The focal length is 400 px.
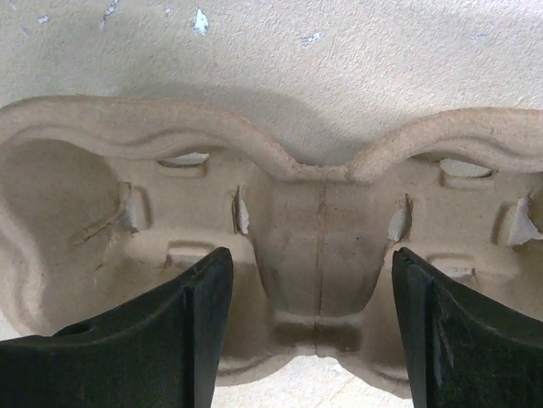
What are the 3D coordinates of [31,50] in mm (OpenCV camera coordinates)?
(-83, -53, 149)

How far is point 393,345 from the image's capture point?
14.1cm

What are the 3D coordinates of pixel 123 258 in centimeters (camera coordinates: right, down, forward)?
(-6.2, 2.3, 17.6)

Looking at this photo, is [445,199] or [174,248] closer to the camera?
[445,199]

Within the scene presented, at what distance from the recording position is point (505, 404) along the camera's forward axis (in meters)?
0.057

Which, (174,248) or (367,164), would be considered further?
(174,248)

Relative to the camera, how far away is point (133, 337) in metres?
0.073

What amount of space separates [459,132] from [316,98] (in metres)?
0.058

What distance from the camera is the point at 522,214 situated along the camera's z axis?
14.8cm

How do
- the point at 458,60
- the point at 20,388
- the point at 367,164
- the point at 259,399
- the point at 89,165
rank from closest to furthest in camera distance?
the point at 20,388 < the point at 367,164 < the point at 458,60 < the point at 89,165 < the point at 259,399

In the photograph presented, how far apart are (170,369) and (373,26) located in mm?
116

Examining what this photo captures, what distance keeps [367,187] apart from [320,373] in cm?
12.7

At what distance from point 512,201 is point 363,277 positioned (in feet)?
0.245

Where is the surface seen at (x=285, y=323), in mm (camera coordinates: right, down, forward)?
(5, 41, 135)

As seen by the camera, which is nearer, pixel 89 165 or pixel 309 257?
pixel 309 257

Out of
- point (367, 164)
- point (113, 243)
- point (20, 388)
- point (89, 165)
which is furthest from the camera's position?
point (113, 243)

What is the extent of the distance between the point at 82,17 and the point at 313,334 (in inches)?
5.18

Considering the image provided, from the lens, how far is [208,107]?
106 millimetres

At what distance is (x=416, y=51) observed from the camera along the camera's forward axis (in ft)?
0.425

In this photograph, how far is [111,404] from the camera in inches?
2.51

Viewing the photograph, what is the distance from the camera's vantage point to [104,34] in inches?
5.63

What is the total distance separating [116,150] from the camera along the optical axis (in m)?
0.114
